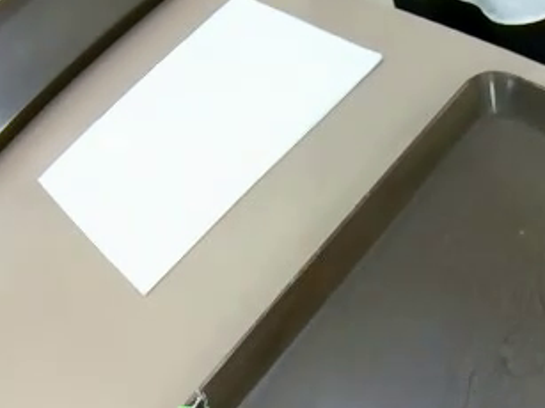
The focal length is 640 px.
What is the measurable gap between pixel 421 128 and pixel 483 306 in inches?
6.67

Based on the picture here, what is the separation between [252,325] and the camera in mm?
433

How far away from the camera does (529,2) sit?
26.10 inches

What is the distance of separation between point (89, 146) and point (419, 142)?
0.341 metres

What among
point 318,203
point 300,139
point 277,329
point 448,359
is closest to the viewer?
point 448,359

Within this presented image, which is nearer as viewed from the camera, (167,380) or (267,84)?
(167,380)

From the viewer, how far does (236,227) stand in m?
0.521

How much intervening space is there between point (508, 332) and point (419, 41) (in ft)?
0.977

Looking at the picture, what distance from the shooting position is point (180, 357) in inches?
18.57

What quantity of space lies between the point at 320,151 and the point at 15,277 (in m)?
0.310

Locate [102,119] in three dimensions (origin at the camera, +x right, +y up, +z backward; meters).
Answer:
(-0.181, 0.088, -0.657)

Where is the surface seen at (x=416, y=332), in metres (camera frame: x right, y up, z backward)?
(0.096, -0.087, -0.418)

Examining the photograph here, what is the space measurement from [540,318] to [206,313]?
245mm

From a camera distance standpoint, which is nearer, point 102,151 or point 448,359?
point 448,359

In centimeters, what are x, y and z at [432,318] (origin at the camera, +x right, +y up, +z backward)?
(10.7, -7.8, -42.0)

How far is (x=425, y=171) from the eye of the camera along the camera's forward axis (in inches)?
18.83

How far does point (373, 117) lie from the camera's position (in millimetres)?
539

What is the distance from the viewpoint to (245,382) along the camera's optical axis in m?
0.430

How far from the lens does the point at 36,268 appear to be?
57.2 centimetres

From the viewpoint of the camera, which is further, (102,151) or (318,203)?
(102,151)

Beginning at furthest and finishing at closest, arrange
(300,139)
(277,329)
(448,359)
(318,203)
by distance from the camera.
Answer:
(300,139) → (318,203) → (277,329) → (448,359)

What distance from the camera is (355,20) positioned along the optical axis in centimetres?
61.6

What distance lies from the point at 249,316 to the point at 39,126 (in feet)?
1.208
